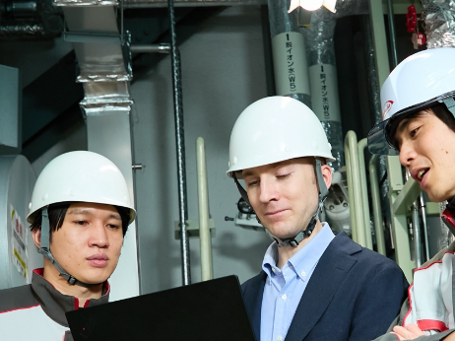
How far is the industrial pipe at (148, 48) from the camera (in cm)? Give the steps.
Opposite edges: (130, 48), (171, 48)
Physical span ≈ 23.5 cm
Span in pixels = 171 − 130 = 41 px
Focal length ≈ 720 px
Depth = focal length × physical span / span in pixels = 720 × 23.5 / 41 = 412.7 cm
